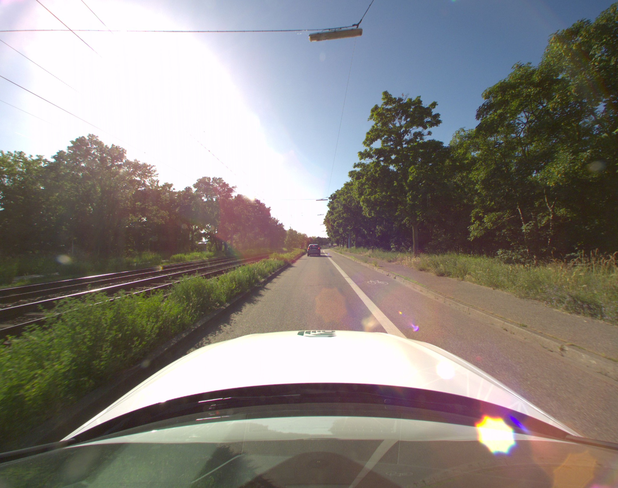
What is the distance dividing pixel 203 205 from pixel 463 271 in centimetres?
3924

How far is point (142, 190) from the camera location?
88.2 feet

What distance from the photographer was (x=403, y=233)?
97.1ft

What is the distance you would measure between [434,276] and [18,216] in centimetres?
3403

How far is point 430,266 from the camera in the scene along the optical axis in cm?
1043

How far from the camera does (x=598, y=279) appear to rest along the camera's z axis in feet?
17.4

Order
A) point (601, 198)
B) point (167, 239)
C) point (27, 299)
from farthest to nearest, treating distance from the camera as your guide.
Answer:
point (167, 239)
point (601, 198)
point (27, 299)

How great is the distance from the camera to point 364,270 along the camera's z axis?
13.2 m

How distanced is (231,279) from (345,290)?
3.54 m

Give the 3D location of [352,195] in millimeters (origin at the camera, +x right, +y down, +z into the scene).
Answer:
(5126, -6000, 30084)

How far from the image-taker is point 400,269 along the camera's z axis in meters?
12.4

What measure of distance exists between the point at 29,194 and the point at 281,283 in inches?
1309

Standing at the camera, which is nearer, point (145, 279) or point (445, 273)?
point (145, 279)

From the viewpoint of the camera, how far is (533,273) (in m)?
7.24

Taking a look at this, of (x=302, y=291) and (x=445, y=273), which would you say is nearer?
(x=302, y=291)

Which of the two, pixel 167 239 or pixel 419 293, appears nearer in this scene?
pixel 419 293

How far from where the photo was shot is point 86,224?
23086 millimetres

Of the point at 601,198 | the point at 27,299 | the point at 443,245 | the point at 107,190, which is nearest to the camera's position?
the point at 27,299

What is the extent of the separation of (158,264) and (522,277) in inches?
697

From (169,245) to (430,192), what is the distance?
128 ft

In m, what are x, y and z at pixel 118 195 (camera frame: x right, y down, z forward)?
(-21.07, -4.99, 25.01)

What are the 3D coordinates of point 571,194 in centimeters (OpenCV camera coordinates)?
(937, -173, 838)

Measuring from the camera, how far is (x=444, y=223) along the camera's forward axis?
2395 cm
